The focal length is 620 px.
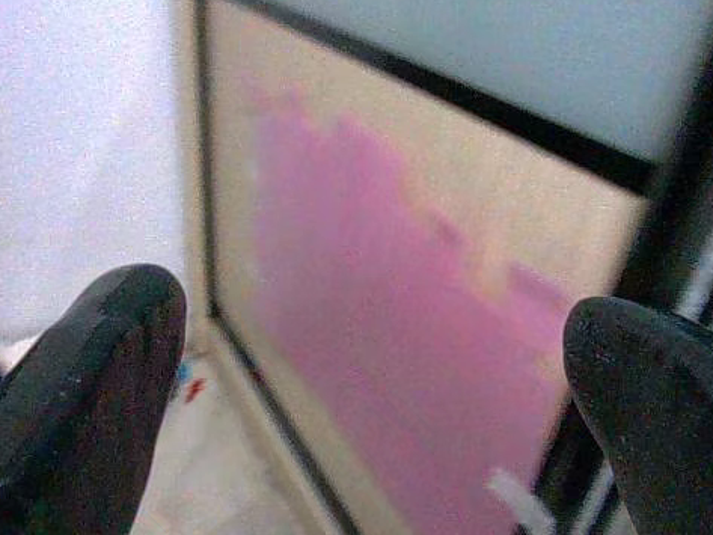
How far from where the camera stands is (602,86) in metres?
0.350

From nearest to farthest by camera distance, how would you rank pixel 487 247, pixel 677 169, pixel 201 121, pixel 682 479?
pixel 682 479, pixel 677 169, pixel 487 247, pixel 201 121

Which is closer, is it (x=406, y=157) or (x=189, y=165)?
(x=406, y=157)

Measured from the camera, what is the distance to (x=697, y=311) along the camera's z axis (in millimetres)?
339

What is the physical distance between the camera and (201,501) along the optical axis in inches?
35.82

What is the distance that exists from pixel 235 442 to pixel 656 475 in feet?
3.269

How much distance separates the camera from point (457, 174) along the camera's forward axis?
459 mm

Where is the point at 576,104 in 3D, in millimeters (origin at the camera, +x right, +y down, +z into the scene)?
(131, -97, 367)

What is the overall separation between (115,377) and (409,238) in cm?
47.0

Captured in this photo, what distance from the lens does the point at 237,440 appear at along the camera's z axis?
101.3 cm

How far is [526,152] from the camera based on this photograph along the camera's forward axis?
39.9 centimetres

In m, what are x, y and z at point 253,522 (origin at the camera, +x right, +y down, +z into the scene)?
(-0.150, 0.373, 0.894)

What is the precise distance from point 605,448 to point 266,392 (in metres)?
0.919

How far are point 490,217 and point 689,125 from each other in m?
0.151

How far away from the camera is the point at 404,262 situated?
54.8 centimetres

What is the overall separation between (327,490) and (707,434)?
2.686ft

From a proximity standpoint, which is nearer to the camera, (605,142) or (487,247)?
(605,142)

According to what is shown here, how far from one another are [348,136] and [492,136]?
19.9 cm

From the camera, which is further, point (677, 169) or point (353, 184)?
point (353, 184)

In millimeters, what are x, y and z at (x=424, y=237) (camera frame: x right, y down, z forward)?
(56, -25, 511)

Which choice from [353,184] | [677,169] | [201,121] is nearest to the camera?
[677,169]

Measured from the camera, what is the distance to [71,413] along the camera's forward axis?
0.061 m

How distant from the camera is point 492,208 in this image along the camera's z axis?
1.422ft
